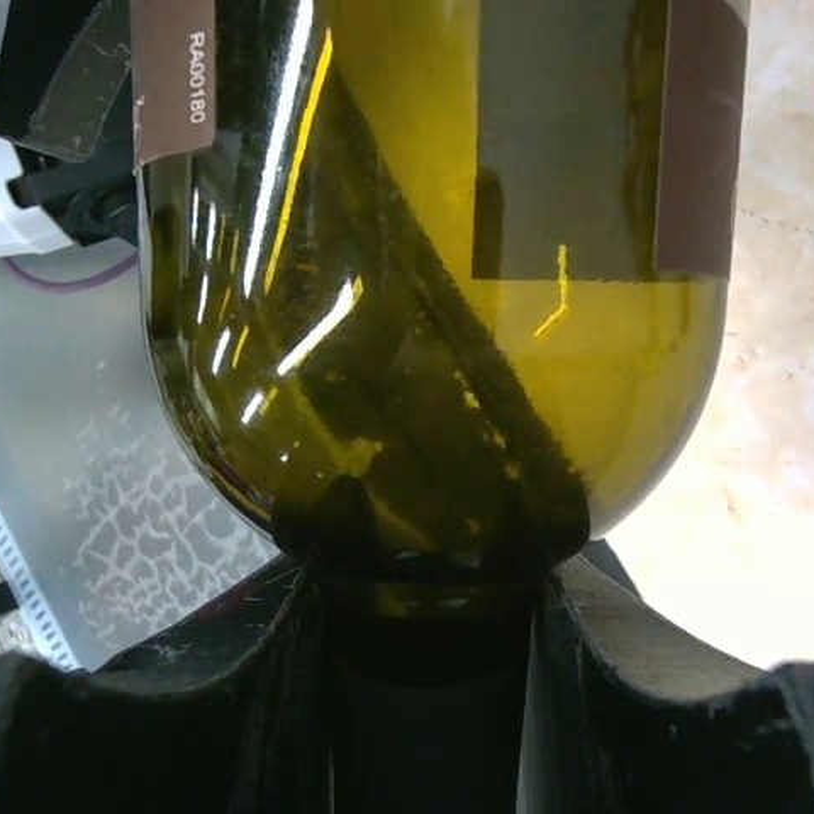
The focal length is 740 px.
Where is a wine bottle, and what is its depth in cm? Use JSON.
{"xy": [438, 168], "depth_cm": 7.7}
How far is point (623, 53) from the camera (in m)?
0.08
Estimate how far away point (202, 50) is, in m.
0.08
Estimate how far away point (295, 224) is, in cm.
8.0
